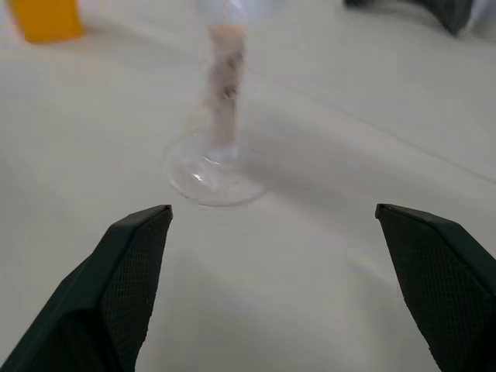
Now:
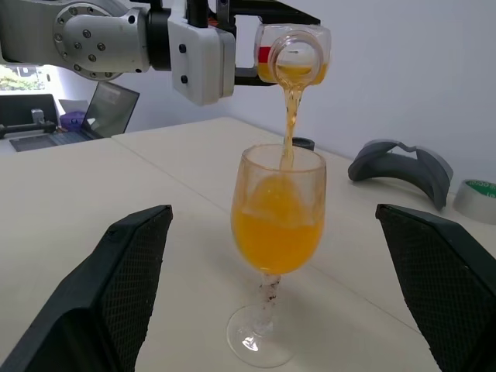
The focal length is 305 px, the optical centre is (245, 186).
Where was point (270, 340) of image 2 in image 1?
[232, 170]
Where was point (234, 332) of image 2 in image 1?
[177, 164]
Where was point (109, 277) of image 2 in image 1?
on the gripper
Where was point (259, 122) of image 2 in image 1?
out of view
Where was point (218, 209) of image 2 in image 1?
[162, 29]
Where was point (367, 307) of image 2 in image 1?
[370, 132]
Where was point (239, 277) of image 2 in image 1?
[189, 100]
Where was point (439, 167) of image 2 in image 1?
out of view
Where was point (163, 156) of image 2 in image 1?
out of view
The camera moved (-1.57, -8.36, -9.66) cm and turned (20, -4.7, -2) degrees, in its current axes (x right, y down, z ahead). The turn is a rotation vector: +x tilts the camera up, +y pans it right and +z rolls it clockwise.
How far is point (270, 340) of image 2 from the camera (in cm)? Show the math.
Same point in image 1: (232, 170)
Lens distortion: small
Corrected for the turn = (232, 170) rotated by (-20, 4.7, 2) degrees = (256, 279)
Disparity in y = 279 - 340 = -61 px
Pixels from centre = 279 - 186 = 93 px
Depth = (focal length * move down - pixels from centre * move ahead) / disparity = (305 * (-8.36) - 93 * (-9.66)) / (-61) = (-2549.8 - (-898.38)) / (-61) = -1651.42 / (-61) = 27.1 cm
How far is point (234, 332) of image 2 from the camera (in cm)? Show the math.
Same point in image 1: (177, 164)
Lens distortion: small
Corrected for the turn = (177, 164) rotated by (-20, 4.7, 2) degrees = (200, 270)
Disparity in y = 270 - 332 = -62 px
Pixels from centre = 270 - 186 = 84 px
Depth = (focal length * move down - pixels from centre * move ahead) / disparity = (305 * (-8.36) - 84 * (-9.66)) / (-62) = (-2549.8 - (-811.44)) / (-62) = -1738.36 / (-62) = 28.0 cm
